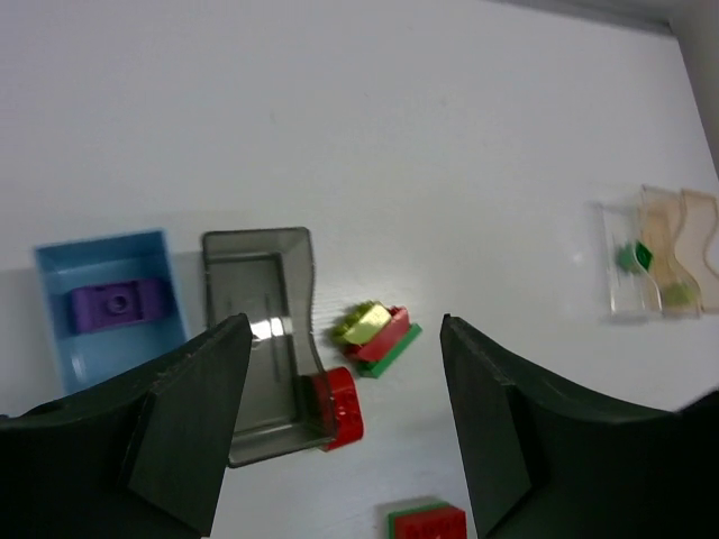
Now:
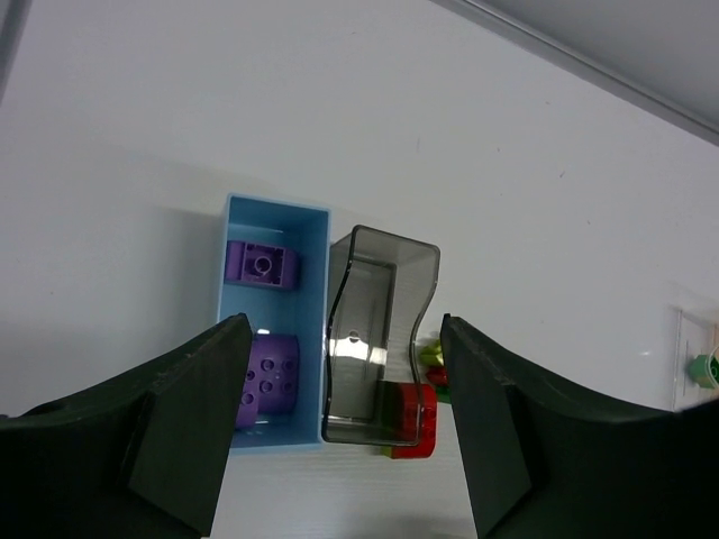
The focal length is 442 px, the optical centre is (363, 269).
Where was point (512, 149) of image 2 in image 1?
[383, 90]
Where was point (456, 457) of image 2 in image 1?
[399, 424]
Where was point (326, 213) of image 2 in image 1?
[159, 233]
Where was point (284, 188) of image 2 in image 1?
[128, 208]
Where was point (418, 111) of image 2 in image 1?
[263, 78]
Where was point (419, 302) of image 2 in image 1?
[306, 289]
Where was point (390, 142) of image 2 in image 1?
[239, 121]
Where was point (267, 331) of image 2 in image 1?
hidden
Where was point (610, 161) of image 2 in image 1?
[494, 71]
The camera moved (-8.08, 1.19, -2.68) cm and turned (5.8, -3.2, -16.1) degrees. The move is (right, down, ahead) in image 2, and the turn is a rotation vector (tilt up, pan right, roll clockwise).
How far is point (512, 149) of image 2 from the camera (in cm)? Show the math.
Same point in image 1: (383, 90)
Lens distortion: small
Without the rotation = (383, 90) rotated by (-5.8, 3.2, 16.1) degrees = (448, 154)
Parallax in x = 448 - 512 = -64 px
Pixels from centre = 448 - 363 = 85 px
Depth = (focal length · move right - pixels from centre · move ahead) / parallax = (442 · (-8.08) - 85 · (-2.68)) / (-64) = (-3571.36 - (-227.8)) / (-64) = -3343.56 / (-64) = 52.2 cm
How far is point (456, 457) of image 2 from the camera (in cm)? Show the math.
Same point in image 1: (399, 424)
Lens distortion: small
Without the rotation = (399, 424) rotated by (-5.8, 3.2, 16.1) degrees = (373, 484)
Parallax in x = 373 - 456 = -83 px
Pixels from centre = 373 - 363 = 10 px
Depth = (focal length · move right - pixels from centre · move ahead) / parallax = (442 · (-8.08) - 10 · (-2.68)) / (-83) = (-3571.36 - (-26.8)) / (-83) = -3544.56 / (-83) = 42.7 cm
